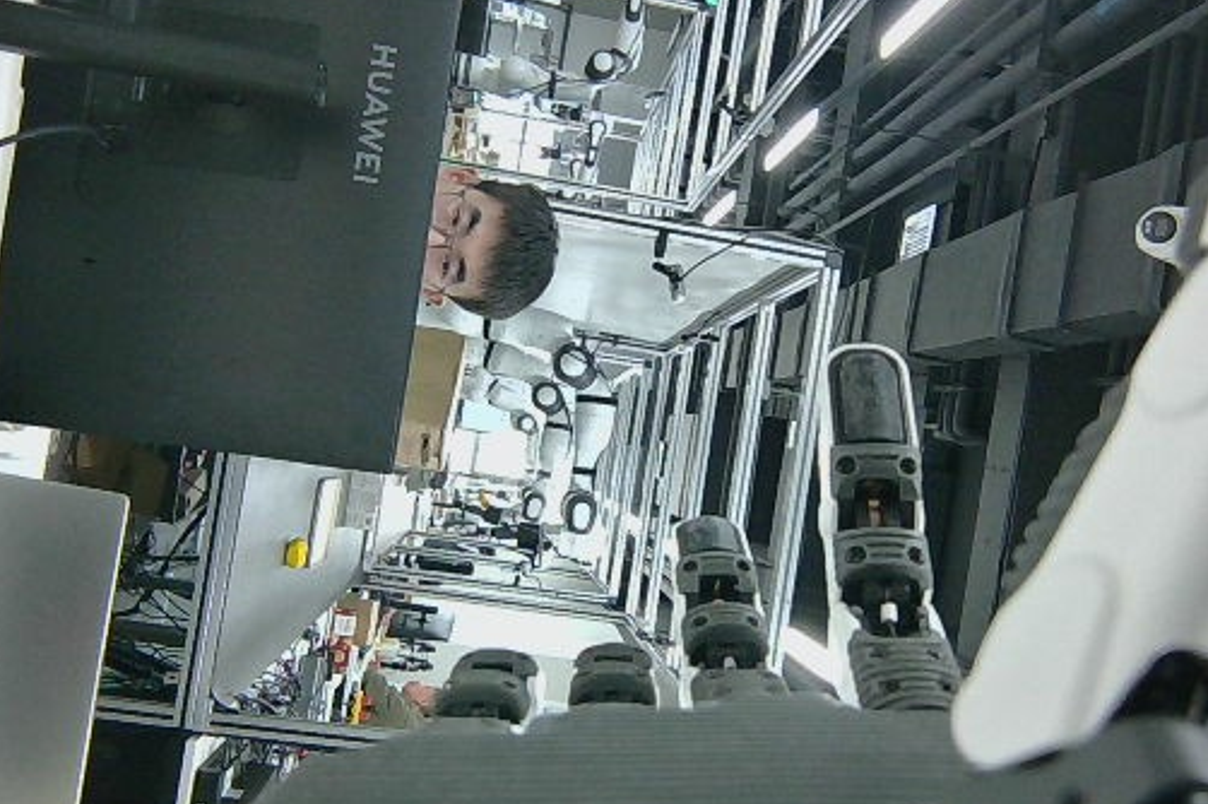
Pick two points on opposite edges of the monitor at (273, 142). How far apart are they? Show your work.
Actual span: about 30.4 cm
Edges: (25, 108), (433, 165)
Span in pixels = sqrt((433 - 25)^2 + (165 - 108)^2) = 412 px
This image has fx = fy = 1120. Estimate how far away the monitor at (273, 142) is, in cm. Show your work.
Distance = focal length * actual span / span in pixels = 1120 * 30.4 / 412 = 82.6 cm
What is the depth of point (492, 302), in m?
1.554
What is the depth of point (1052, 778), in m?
0.101
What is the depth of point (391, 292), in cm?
81.7
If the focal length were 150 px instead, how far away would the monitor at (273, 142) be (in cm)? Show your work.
Distance = focal length * actual span / span in pixels = 150 * 30.4 / 412 = 11.1 cm
